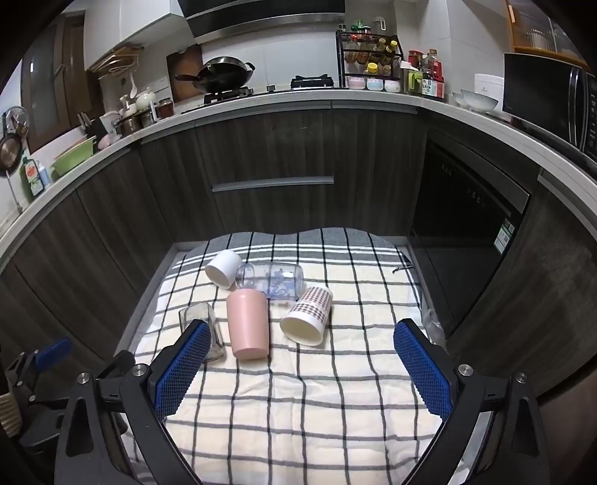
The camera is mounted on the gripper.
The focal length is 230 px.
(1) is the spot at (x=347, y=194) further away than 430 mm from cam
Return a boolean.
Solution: True
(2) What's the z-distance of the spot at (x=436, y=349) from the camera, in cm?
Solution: 7.7 cm.
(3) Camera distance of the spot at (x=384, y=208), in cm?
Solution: 108.3 cm.
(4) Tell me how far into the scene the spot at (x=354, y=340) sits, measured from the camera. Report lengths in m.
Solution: 0.376 m.
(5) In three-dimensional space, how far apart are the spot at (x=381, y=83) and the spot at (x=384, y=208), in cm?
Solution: 67.9 cm.
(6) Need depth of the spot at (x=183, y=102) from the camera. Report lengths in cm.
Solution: 117.5 cm.
